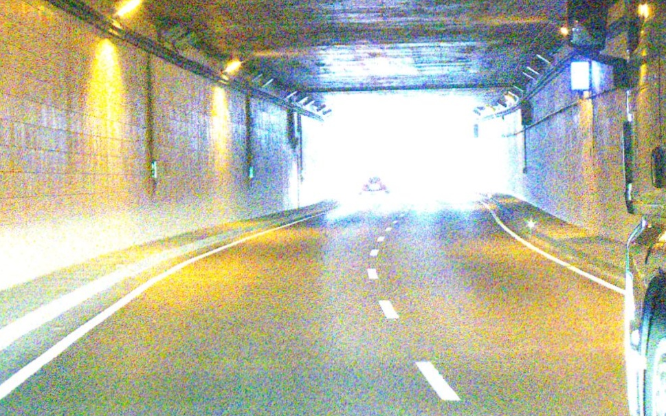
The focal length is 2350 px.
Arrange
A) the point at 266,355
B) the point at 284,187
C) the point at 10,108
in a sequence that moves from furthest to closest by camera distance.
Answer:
1. the point at 284,187
2. the point at 10,108
3. the point at 266,355

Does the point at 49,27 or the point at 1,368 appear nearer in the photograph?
the point at 1,368

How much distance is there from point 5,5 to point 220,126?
31.1 meters

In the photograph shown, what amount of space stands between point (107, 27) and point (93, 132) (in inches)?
103

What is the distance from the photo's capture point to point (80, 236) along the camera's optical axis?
1272 inches

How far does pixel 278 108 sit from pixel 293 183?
5863 mm

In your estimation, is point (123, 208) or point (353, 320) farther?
point (123, 208)

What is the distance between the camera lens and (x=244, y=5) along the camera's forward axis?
4467cm

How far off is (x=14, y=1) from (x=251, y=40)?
31.1 m

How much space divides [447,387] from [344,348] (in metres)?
3.71

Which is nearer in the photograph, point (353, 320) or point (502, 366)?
point (502, 366)

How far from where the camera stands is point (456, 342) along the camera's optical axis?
68.7ft

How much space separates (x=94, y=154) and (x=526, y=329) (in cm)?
1306

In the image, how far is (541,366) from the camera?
1854 cm

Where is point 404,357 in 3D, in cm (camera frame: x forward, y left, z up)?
(1947, -59, -122)

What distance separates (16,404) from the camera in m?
15.1

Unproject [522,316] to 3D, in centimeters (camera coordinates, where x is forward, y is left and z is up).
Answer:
(2478, -199, -113)

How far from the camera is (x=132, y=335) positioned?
21.2 m

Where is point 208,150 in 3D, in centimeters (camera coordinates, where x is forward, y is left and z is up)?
(5357, 283, 128)

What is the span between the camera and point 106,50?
36157mm

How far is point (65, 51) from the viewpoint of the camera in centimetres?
3135

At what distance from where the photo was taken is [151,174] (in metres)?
42.6

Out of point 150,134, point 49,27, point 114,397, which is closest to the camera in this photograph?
point 114,397
